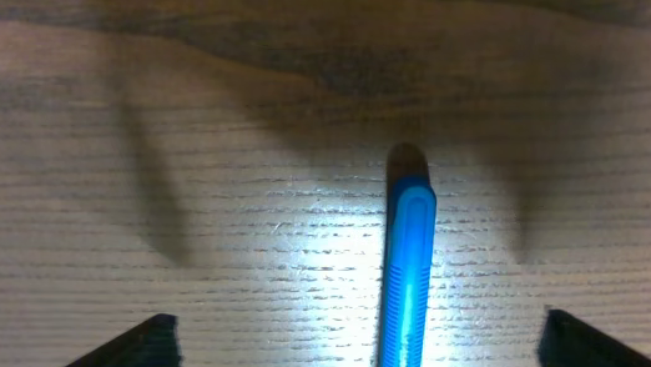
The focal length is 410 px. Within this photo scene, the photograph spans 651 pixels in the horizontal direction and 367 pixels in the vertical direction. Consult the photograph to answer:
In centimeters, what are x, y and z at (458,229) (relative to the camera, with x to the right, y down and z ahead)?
(3.5, 1.2, 10.4)

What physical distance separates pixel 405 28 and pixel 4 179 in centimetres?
10.4

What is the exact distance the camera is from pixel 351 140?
9.7 cm

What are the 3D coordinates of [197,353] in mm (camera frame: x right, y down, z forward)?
(-38, 51, 123)

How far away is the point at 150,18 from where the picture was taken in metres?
0.089

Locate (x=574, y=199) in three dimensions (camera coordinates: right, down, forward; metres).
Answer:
(0.064, 0.004, 0.099)

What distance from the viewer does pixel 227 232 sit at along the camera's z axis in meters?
0.108

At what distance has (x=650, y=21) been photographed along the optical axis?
8.3 cm

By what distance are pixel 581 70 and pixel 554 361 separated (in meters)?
0.065

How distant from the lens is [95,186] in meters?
0.104

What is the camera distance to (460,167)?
0.098 metres

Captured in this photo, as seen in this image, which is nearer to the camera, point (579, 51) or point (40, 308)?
point (579, 51)

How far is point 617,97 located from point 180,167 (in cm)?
10.5

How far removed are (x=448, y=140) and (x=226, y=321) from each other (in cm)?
8.0

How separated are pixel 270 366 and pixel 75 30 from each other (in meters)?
0.102

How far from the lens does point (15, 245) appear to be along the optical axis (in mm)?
112

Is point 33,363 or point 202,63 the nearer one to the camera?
point 202,63

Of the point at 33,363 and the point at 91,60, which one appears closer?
the point at 91,60

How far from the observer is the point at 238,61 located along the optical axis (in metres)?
0.091

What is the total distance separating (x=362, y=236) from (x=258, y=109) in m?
0.041

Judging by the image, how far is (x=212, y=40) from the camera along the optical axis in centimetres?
9.0
